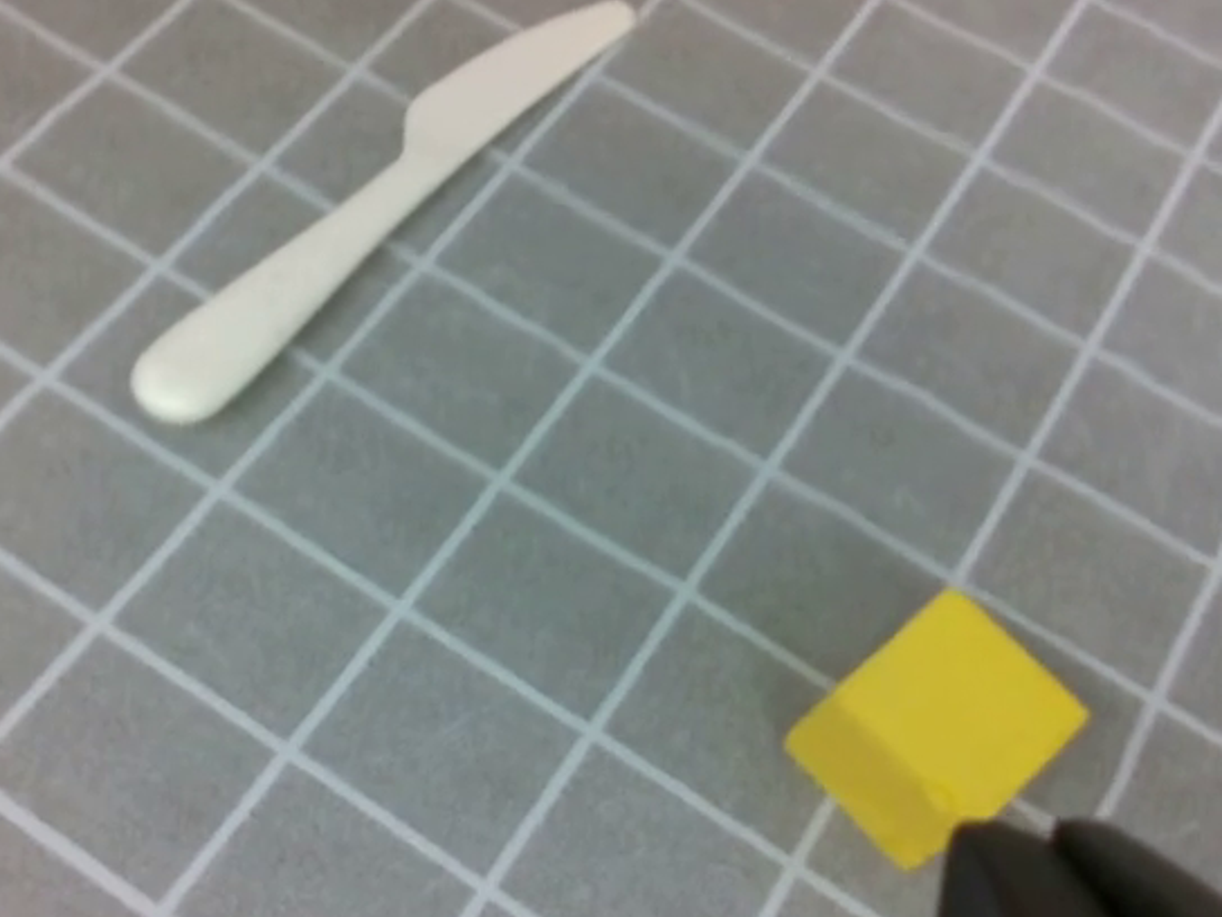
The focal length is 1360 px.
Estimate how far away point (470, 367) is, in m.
0.306
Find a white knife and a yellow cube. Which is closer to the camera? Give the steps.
White knife: at (196, 369), depth ≈ 28.9 cm
Yellow cube: at (940, 729), depth ≈ 24.4 cm
Depths: 24.4 < 28.9
Answer: yellow cube
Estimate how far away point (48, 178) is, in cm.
31.6
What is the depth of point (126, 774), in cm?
26.0
